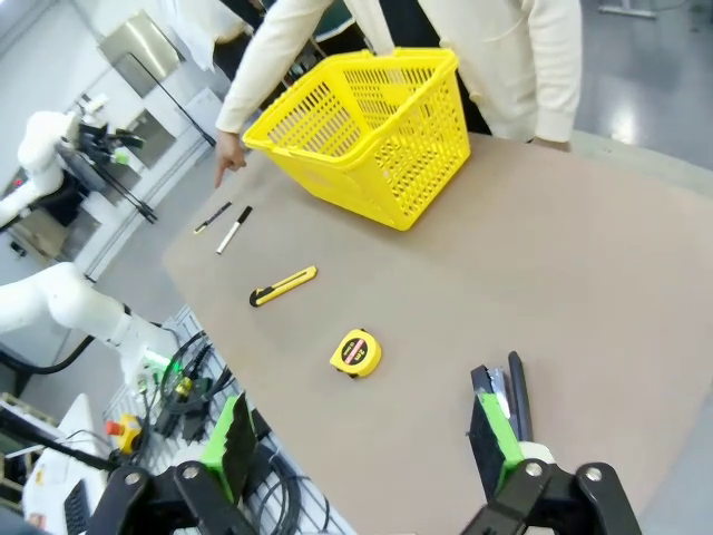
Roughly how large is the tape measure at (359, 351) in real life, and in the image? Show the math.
True size ≈ 5.7 cm
Opposite edges: (346, 372), (371, 335)
Size in the image = sqrt((371 - 346)^2 + (372 - 335)^2) = 45 px
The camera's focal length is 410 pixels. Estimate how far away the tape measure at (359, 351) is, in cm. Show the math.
Distance from the camera = focal length * true size / size in the image = 410 * 5.7 / 45 = 51.9 cm
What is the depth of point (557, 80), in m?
0.518
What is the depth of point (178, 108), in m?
3.864
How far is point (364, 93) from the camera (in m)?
0.736
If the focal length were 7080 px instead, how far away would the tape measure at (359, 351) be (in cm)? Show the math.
Distance from the camera = focal length * true size / size in the image = 7080 * 5.7 / 45 = 896.8 cm
